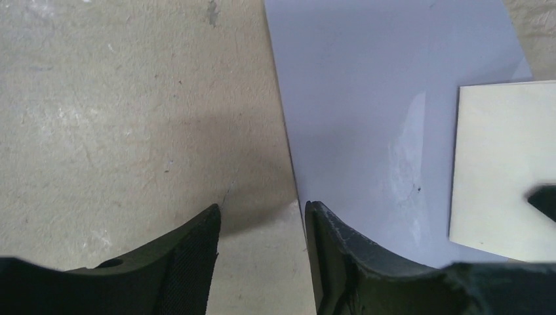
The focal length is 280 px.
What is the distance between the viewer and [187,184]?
14.4 cm

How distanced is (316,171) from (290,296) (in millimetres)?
82

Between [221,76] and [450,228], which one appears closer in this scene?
[221,76]

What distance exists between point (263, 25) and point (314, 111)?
5.0 centimetres

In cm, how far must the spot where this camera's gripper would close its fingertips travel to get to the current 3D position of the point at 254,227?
1.9

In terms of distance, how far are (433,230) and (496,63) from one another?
117 millimetres

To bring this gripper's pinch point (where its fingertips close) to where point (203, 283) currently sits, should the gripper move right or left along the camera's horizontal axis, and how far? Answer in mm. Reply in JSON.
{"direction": "left", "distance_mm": 25}

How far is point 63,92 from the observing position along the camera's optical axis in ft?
0.40

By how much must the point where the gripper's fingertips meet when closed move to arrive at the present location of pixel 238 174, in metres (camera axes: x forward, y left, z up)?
(0.002, 0.015, 0.016)

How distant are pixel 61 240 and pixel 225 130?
0.09 m

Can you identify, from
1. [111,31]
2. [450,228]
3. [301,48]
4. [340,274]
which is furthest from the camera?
[450,228]

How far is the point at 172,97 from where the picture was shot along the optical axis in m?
0.13

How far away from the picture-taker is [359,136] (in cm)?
16.4

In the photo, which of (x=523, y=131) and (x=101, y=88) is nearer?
(x=101, y=88)

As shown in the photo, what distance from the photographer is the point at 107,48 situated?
12.1 cm

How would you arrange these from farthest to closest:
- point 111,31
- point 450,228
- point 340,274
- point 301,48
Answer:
1. point 450,228
2. point 301,48
3. point 111,31
4. point 340,274

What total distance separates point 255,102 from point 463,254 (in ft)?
0.63

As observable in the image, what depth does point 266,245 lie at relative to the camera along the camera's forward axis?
16.4 cm

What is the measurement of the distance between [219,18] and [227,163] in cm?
7.0

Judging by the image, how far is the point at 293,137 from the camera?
153mm

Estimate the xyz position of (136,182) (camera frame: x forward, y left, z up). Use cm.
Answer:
(13.7, 7.1, -1.1)

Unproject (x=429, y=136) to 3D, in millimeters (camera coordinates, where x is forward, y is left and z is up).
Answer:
(178, -93, 15)

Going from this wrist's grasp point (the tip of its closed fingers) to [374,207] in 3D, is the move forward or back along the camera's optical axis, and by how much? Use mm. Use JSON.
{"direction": "forward", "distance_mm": 30}

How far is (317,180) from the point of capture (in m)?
0.16

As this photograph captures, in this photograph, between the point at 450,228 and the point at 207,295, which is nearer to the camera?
the point at 207,295

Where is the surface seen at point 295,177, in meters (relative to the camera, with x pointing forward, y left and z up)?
(0.159, -0.007, -0.010)

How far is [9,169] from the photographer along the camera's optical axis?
12.1cm
